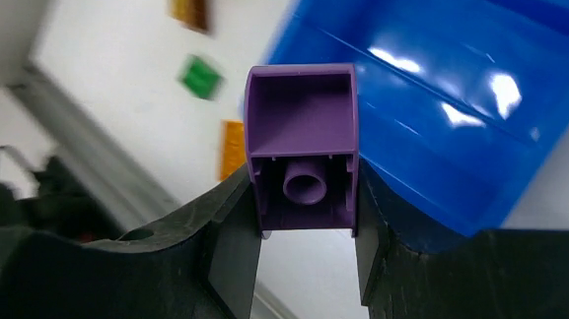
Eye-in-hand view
Which is horizontally closer to the right edge of the image, the purple lego at (301, 106) or the green brick at (202, 80)?
Answer: The purple lego
Would sliding the purple lego at (301, 106) a little rightward in the image bring it nearer to the green brick at (202, 80)?
Answer: No
To touch the purple lego at (301, 106), would the camera have to travel farther than the green brick at (202, 80) is from it?
Answer: No
